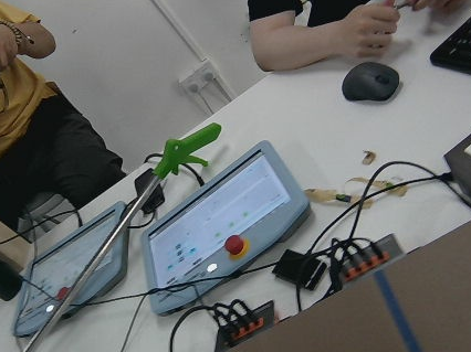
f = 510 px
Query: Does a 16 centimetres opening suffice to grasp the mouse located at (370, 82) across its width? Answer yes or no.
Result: Yes
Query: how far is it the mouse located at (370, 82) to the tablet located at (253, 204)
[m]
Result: Around 0.278 metres
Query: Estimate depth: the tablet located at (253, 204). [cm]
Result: Around 81.5 centimetres
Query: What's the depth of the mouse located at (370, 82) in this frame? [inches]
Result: Around 32.7 inches
